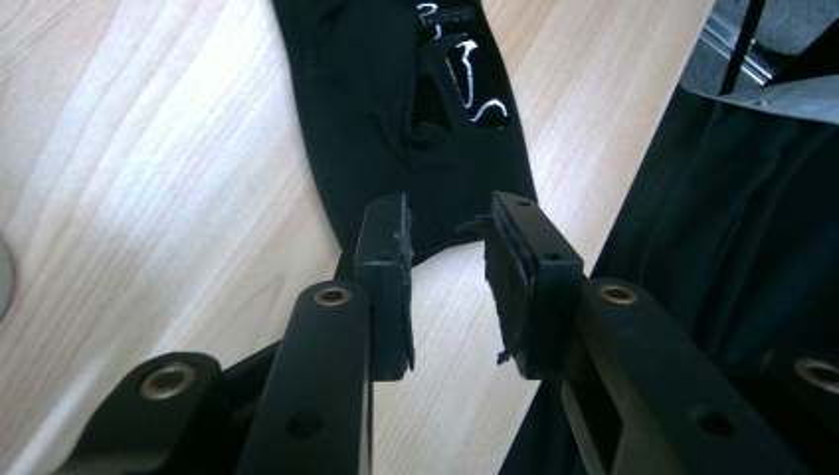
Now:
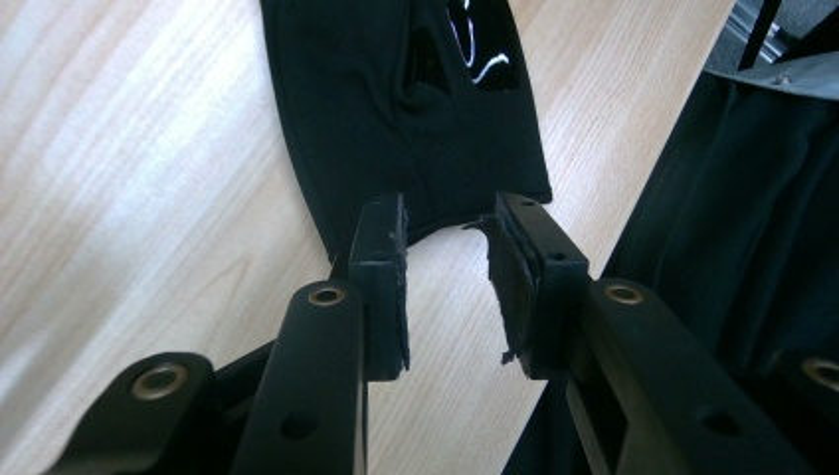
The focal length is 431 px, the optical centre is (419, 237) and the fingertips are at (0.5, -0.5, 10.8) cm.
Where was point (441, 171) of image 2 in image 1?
[446, 198]
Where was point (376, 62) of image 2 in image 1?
[388, 106]
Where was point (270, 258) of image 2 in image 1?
[301, 276]
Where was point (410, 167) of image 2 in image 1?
[420, 195]
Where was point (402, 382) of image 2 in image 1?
[409, 383]
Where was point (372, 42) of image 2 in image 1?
[385, 88]
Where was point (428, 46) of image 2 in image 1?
[432, 92]
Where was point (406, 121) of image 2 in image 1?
[415, 157]
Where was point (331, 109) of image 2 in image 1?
[351, 147]
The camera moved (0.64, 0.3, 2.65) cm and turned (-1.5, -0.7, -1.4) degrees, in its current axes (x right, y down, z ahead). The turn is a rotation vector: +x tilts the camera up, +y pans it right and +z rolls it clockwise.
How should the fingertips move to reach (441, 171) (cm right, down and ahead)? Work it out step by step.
Match in image 1: (446, 198)
Lens distortion: small
With the camera's turn undone = (446, 198) rotated by (1.5, 0.7, 1.4) degrees = (452, 187)
Shift in y = 187 - 171 = 16 px
Pixels from centre = 187 - 237 = -50 px
Depth = (focal length · move down - pixels from centre · move ahead) / shift = (431 · 0.3 - (-50) · 2.65) / 16 = (129.3 - (-132.5)) / 16 = 261.8 / 16 = 16.4 cm
Right of the camera = (x - centre x) · depth / focal length = (441 - 419) · 16.4 / 431 = 0.8 cm
Down from the camera = (y - centre y) · depth / focal length = (171 - 237) · 16.4 / 431 = -2.5 cm
From the fingertips = (right, down, depth) - fingertips = (0.8, -2.5, 16.4) - (0.5, -0.5, 10.8) = (0.3, -2.0, 5.6) cm
Between the fingers? no
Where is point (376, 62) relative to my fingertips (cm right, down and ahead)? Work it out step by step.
Match in image 1: (388, 106)
Lens distortion: small
With the camera's turn undone = (388, 106) rotated by (1.5, 0.7, 1.4) degrees = (396, 93)
Shift in y = 93 - 62 = 31 px
Pixels from centre = 93 - 237 = -144 px
Depth = (focal length · move down - pixels from centre · move ahead) / shift = (431 · 0.3 - (-144) · 2.65) / 31 = (129.3 - (-381.6)) / 31 = 510.9 / 31 = 16.5 cm
Right of the camera = (x - centre x) · depth / focal length = (376 - 419) · 16.5 / 431 = -1.6 cm
Down from the camera = (y - centre y) · depth / focal length = (62 - 237) · 16.5 / 431 = -6.7 cm
From the fingertips = (right, down, depth) - fingertips = (-1.6, -6.7, 16.5) - (0.5, -0.5, 10.8) = (-2.1, -6.2, 5.7) cm
Between the fingers? no
